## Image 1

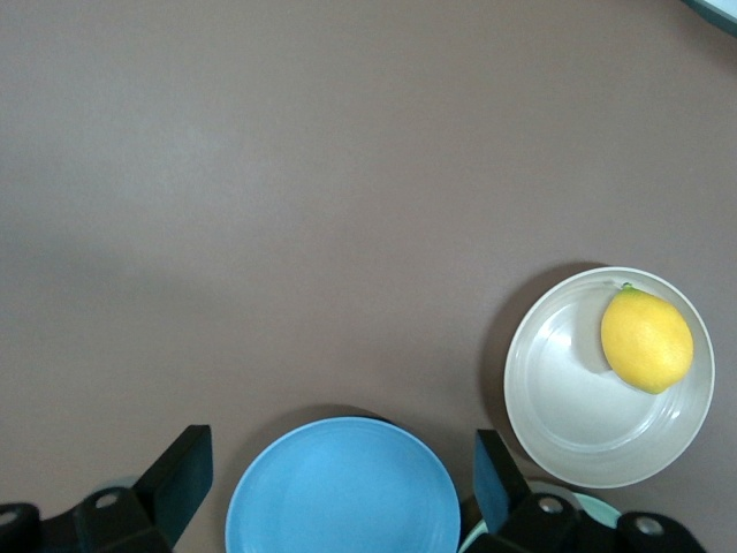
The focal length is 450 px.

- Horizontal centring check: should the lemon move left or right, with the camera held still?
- Left
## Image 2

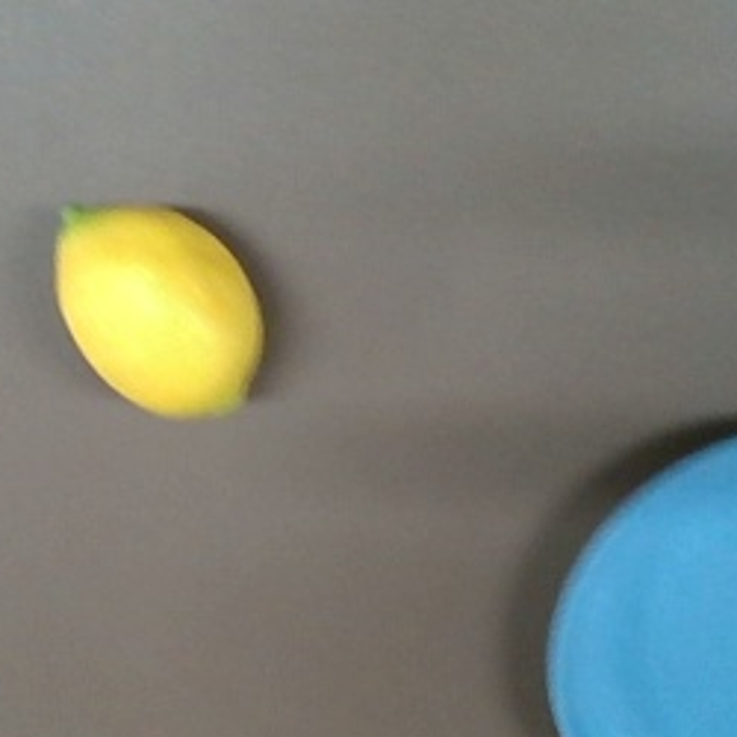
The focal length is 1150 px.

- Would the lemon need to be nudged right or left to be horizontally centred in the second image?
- Right
